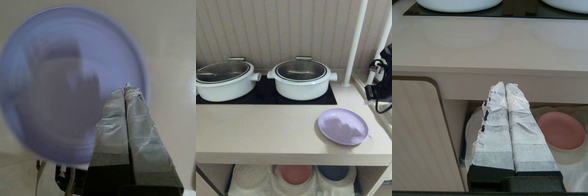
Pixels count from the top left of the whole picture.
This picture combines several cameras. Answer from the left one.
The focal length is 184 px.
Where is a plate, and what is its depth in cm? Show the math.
Location: (69, 85)
Endpoints: (16, 136), (118, 25)
Size in the image = √((118 - 16)² + (136 - 25)²) = 151 px
Actual size ≈ 19.9 cm
Distance from the camera = focal length × actual size / size in the image = 184 × 19.9 / 151 = 24.2 cm
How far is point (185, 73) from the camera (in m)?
0.22
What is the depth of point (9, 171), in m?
1.27
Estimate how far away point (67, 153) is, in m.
0.25
